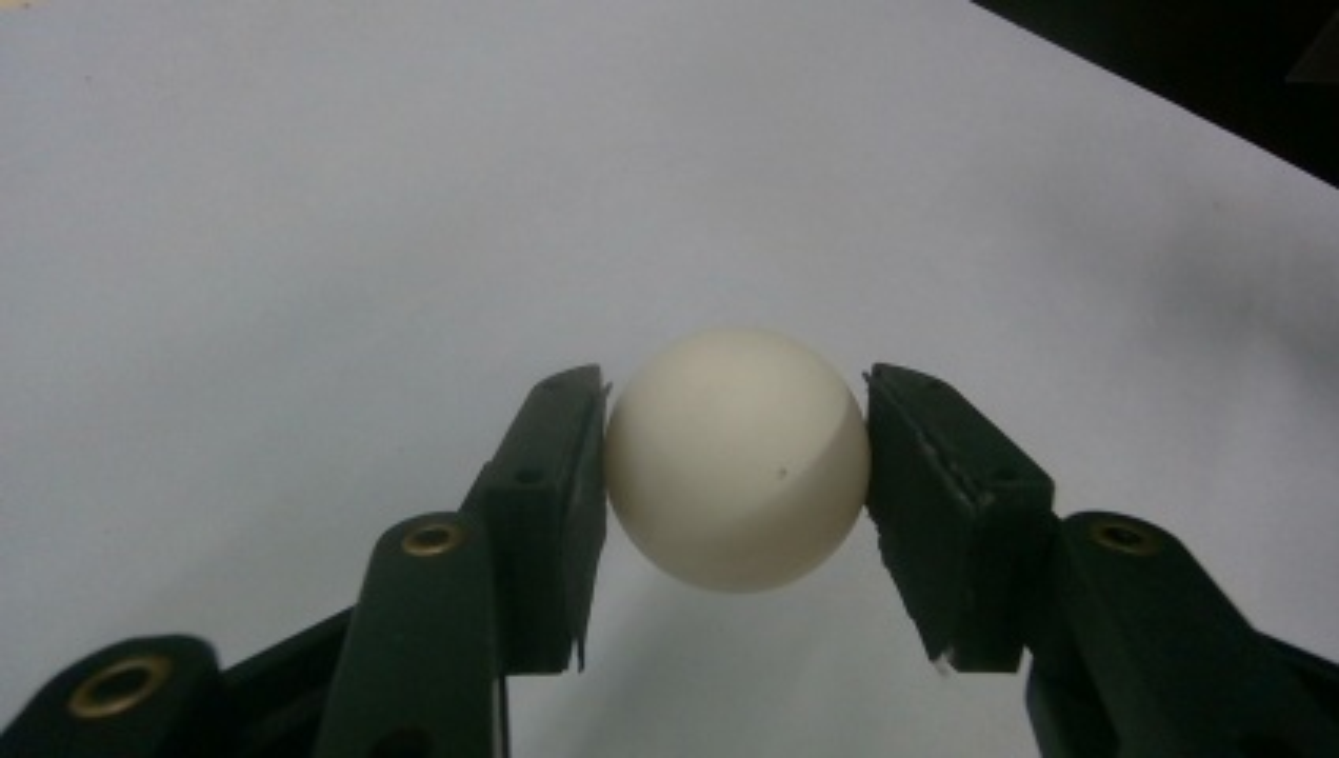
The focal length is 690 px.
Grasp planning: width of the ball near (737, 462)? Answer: Probably around 0.034 metres.
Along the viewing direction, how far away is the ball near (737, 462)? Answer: 0.079 metres from the camera.
